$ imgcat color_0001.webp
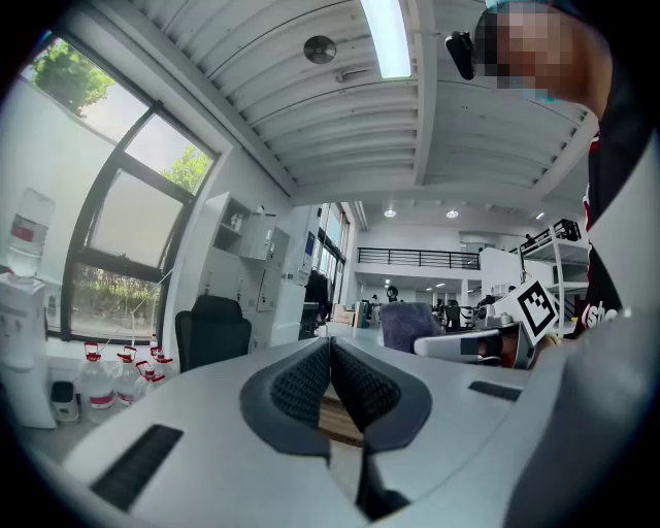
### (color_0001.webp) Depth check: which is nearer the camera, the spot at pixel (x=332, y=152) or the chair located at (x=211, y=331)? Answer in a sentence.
Between the spot at pixel (x=332, y=152) and the chair located at (x=211, y=331), the lens is nearest to the chair located at (x=211, y=331).

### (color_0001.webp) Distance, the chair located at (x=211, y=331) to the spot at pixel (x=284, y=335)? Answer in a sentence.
As the crow flies, the chair located at (x=211, y=331) to the spot at pixel (x=284, y=335) is 1.04 metres.

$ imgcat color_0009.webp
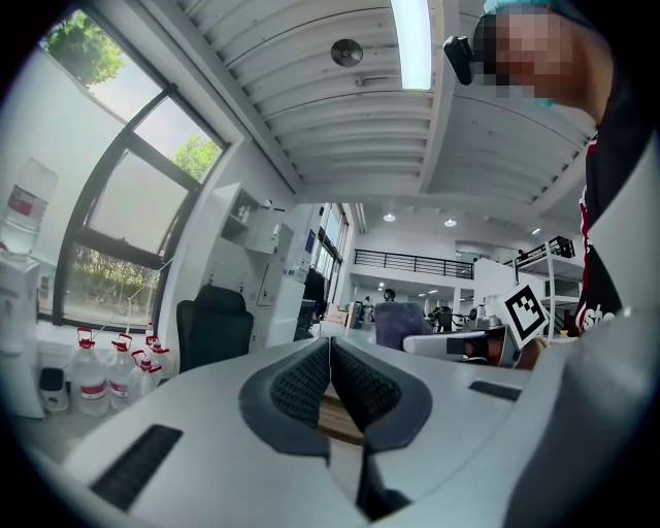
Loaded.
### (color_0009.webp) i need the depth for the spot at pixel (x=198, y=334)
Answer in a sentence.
The depth at the spot at pixel (x=198, y=334) is 0.78 metres.

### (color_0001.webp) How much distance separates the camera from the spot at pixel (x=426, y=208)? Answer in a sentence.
The spot at pixel (x=426, y=208) is at a depth of 6.47 metres.

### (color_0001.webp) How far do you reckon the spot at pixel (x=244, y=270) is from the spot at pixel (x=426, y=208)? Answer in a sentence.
Taking depth into account, the spot at pixel (x=244, y=270) and the spot at pixel (x=426, y=208) are 7.81 metres apart.

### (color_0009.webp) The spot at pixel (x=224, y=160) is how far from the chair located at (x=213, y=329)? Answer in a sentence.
Measured point to point, the chair located at (x=213, y=329) and the spot at pixel (x=224, y=160) are 1.73 metres apart.

